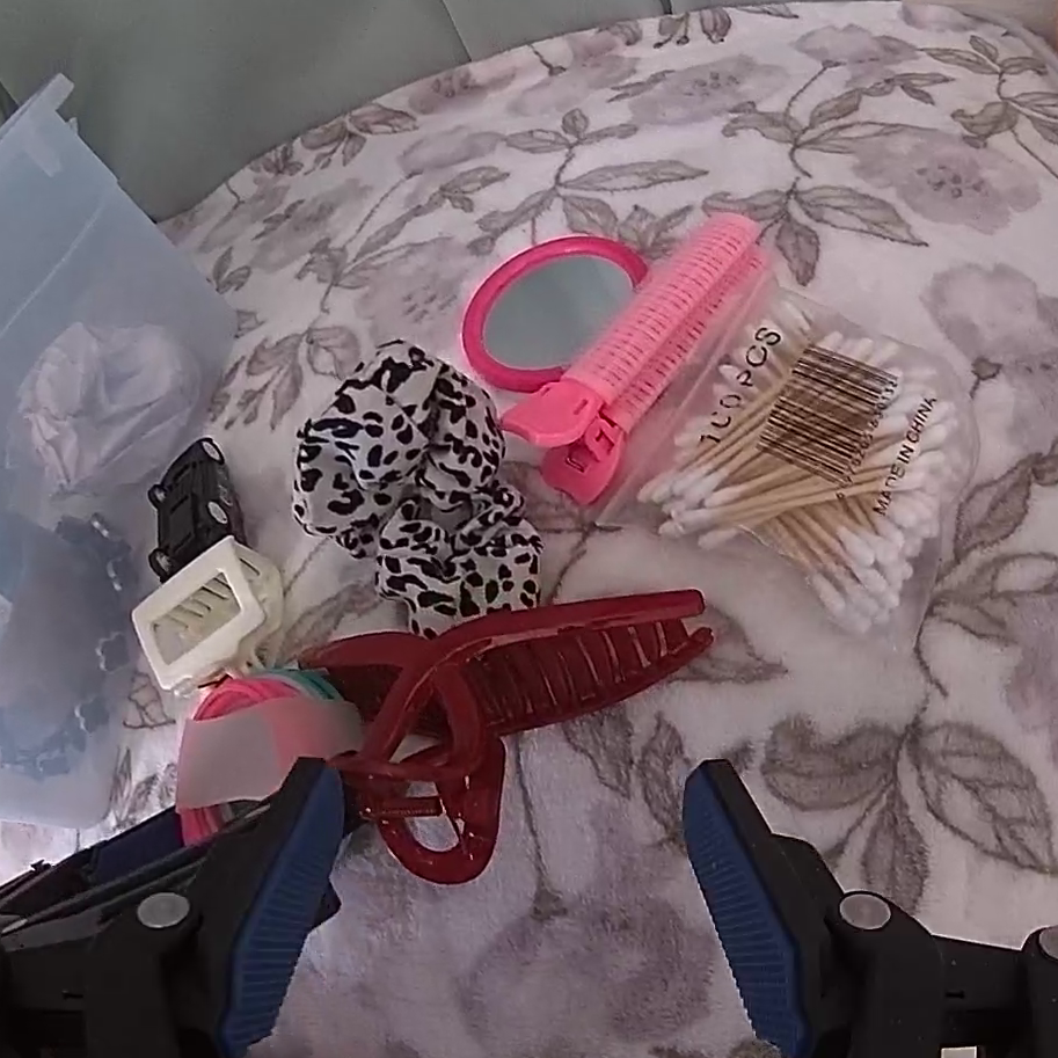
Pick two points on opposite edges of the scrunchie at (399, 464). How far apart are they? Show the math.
Physical size ≈ 5.1 cm
Edges: (375, 562), (499, 429)
Size in pixels = √((499 - 375)² + (562 - 429)²) = 182 px
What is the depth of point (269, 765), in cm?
18.3
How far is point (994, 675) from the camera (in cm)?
14.2
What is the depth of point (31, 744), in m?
0.217
